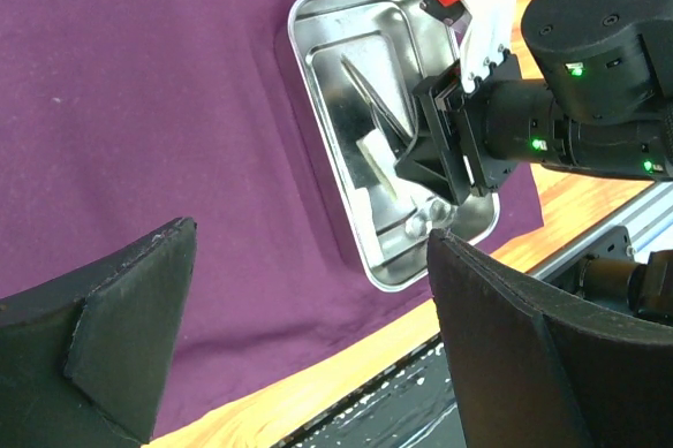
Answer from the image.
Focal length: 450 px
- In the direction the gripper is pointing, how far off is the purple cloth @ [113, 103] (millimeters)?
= 148
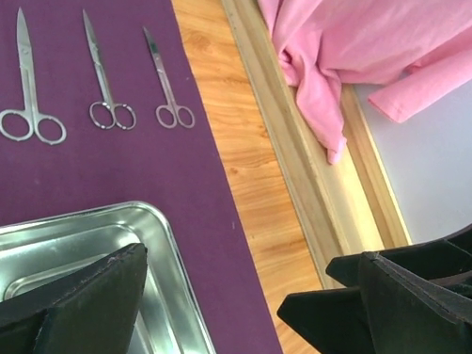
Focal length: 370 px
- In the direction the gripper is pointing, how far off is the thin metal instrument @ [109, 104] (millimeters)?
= 238
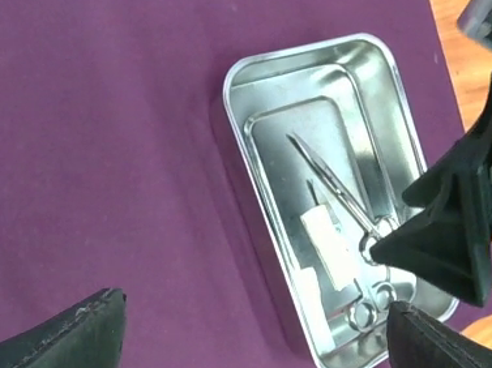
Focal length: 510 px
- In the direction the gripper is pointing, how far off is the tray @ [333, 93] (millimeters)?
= 291
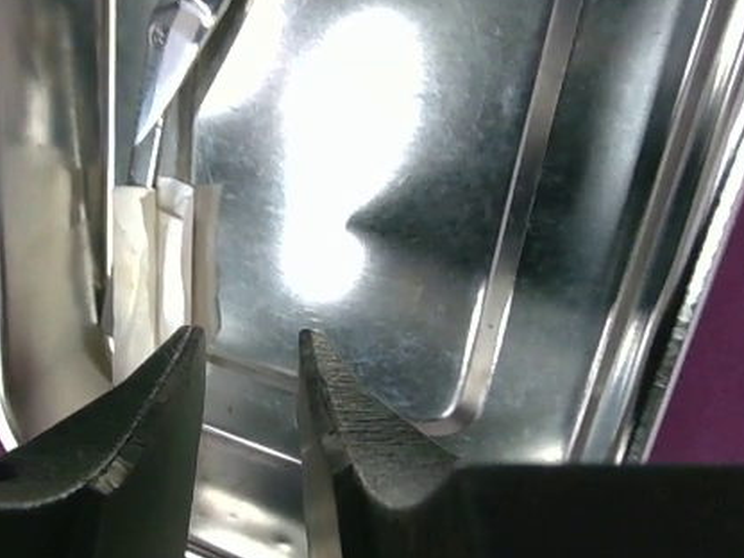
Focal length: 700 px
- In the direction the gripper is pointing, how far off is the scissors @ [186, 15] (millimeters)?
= 84
